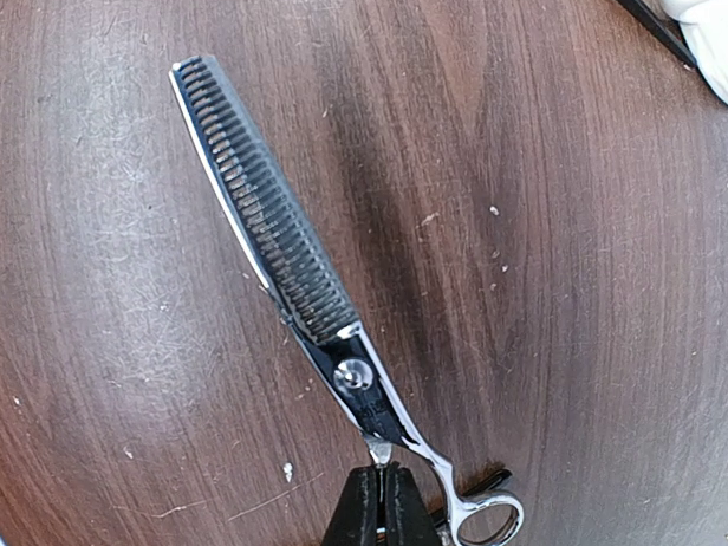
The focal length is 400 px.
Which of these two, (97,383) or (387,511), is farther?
(97,383)

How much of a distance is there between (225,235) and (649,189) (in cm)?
17.8

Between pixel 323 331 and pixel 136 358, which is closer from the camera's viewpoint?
pixel 323 331

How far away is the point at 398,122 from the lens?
126mm

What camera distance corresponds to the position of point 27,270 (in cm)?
11.1

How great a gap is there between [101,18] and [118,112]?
0.040 m

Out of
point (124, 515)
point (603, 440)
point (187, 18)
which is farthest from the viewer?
point (603, 440)

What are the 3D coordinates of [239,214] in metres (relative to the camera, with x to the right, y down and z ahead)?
(-0.022, -0.010, 0.067)

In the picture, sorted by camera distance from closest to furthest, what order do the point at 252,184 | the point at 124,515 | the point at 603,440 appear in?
the point at 252,184 → the point at 124,515 → the point at 603,440

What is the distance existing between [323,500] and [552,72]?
0.194 meters

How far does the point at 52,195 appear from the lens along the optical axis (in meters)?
0.110

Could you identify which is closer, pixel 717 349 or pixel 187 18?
pixel 187 18

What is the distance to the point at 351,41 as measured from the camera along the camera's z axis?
4.69 inches

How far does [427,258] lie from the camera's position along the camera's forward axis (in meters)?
0.135

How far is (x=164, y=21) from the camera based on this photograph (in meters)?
0.107

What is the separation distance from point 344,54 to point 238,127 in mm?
73

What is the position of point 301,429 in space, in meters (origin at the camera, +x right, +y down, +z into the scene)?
(-0.023, 0.057, 0.138)

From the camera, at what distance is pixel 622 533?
0.621 ft

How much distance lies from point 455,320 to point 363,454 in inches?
2.45

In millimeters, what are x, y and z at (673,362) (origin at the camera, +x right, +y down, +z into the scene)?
(167, 49, 168)

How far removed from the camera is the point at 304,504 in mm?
143

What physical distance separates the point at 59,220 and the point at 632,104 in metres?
0.236

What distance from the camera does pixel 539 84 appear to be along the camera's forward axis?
0.433 feet
